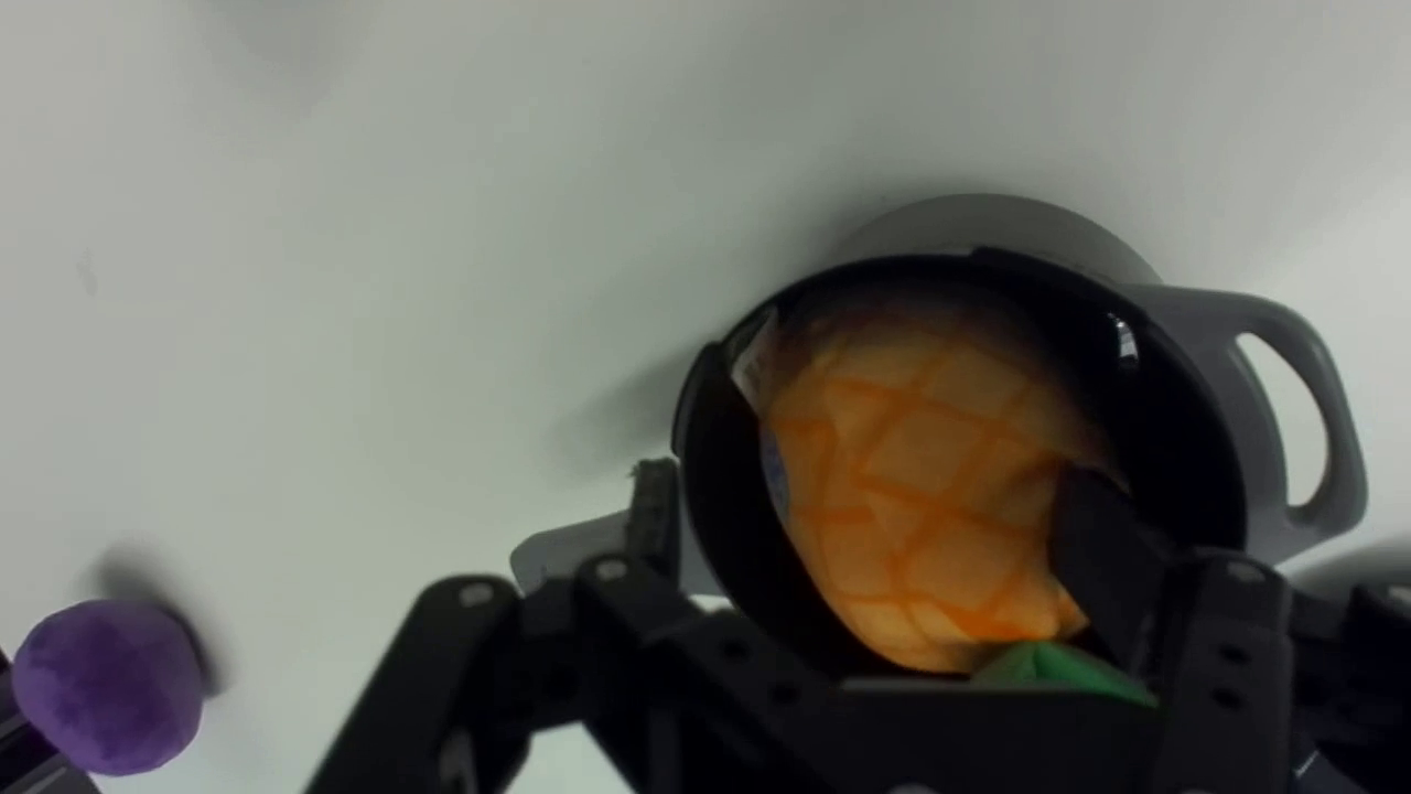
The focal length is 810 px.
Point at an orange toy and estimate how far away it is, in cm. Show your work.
Pixel: (928, 428)
Edges: (879, 297), (1002, 647)
Span in the image = √((1002 - 879)² + (647 - 297)²) = 371 px
Real span ≈ 7.8 cm
Depth = focal length · real span / span in the image = 810 · 7.8 / 371 = 17.0 cm
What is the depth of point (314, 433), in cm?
33.2
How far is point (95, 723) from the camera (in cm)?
35.0
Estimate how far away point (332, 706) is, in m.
0.377
